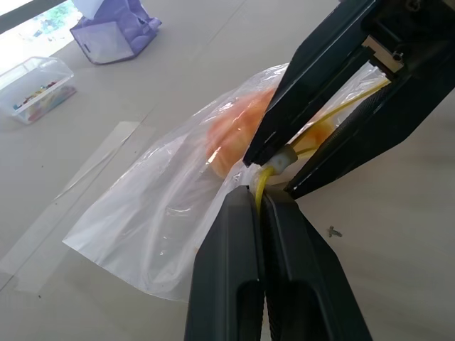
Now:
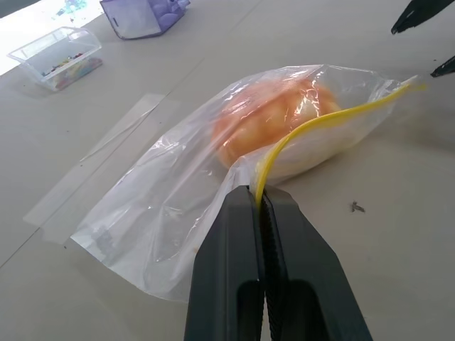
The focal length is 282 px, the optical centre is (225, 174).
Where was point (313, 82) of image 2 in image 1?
hidden
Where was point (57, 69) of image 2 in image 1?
[29, 101]
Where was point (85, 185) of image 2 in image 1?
[61, 225]
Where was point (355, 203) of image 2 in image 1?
[332, 228]
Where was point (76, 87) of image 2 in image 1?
[50, 118]
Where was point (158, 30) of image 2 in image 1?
[131, 53]
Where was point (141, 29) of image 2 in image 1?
[114, 53]
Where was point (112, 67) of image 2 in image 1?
[86, 94]
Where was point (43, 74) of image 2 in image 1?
[15, 107]
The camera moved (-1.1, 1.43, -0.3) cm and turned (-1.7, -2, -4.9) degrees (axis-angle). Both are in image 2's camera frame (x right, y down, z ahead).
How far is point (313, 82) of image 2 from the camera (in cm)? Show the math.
Same point in image 1: hidden, so can't triangulate
Depth by eye ≈ 19.6 cm
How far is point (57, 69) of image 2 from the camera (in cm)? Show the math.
Same point in image 1: (29, 101)
Lens distortion: small
Corrected for the turn = (29, 101) rotated by (1.7, 2, 4.9) degrees = (49, 78)
Disparity in y = 78 - 69 = 9 px, too small to triangulate
Depth by eye ≈ 42.2 cm
